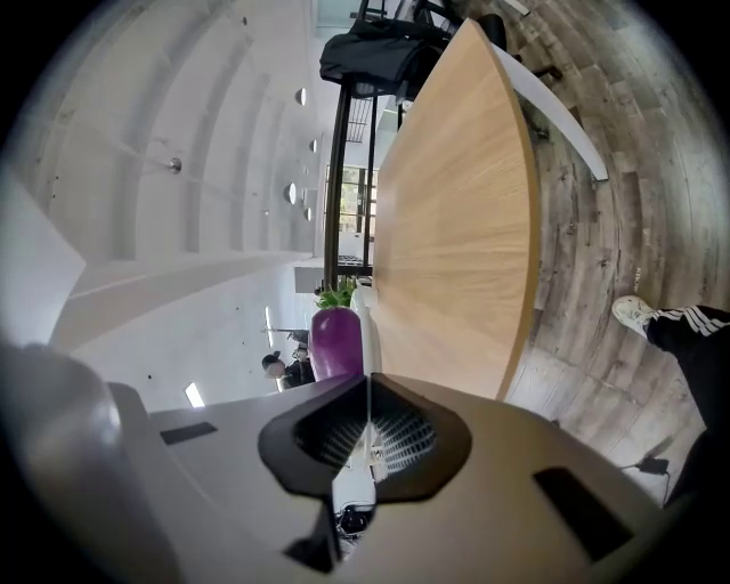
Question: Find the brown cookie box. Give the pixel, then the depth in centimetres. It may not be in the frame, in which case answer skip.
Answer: skip

Question: If I'm looking through this camera, how far away is point (x=213, y=357)?
Answer: About 254.3 centimetres.

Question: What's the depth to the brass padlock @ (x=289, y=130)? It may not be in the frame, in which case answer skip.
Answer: skip

Question: How far is the tabletop @ (x=456, y=227) from me, looking through this camera? It may not be in the frame, in which case answer skip.
Answer: About 23.3 centimetres.

Question: how far is it point (x=457, y=218) to point (x=229, y=363)
Answer: About 464.8 centimetres.

